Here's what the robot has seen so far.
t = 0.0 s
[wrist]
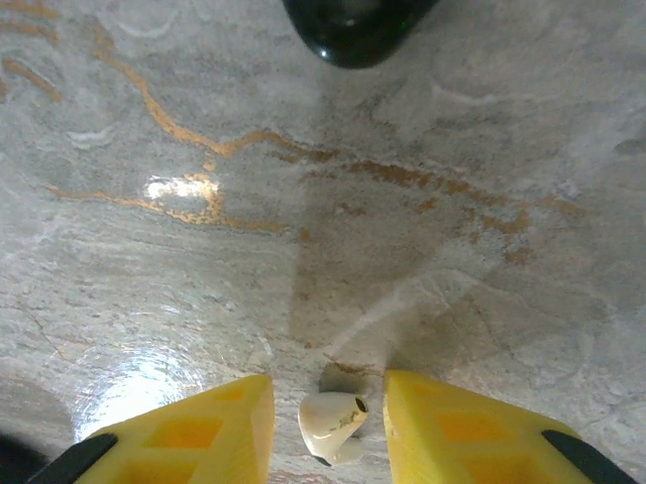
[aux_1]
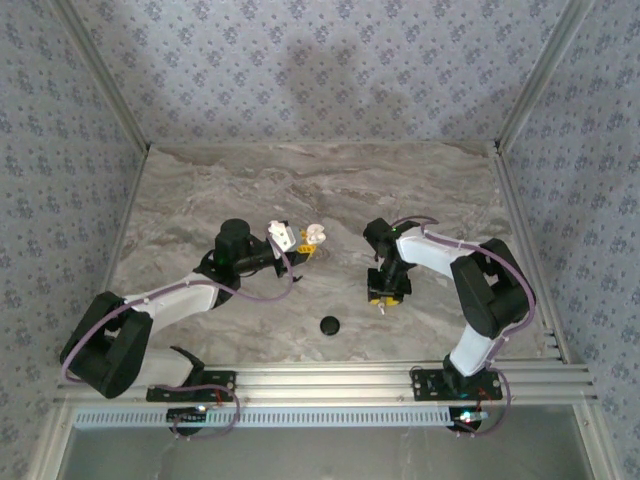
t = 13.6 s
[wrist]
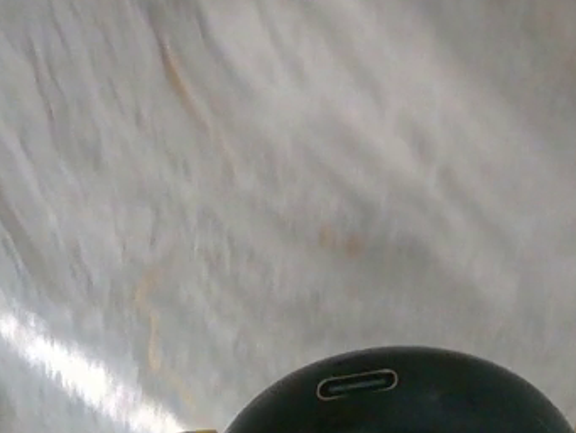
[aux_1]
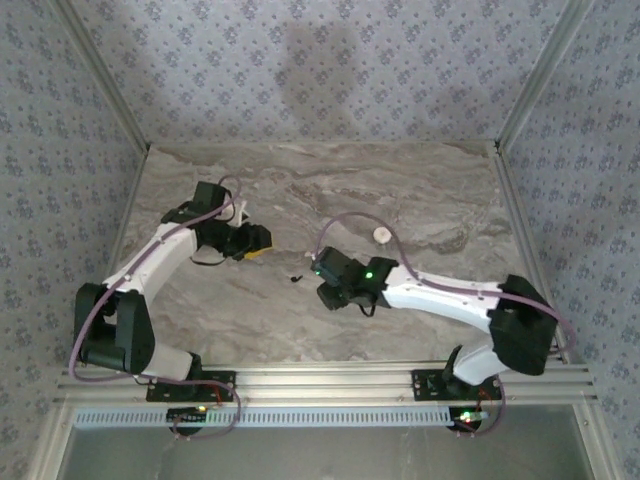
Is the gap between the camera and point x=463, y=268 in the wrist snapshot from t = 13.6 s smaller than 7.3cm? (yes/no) no
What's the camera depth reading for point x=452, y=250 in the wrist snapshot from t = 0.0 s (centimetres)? 7.0
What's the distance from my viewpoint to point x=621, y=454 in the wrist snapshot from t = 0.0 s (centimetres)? 10.3
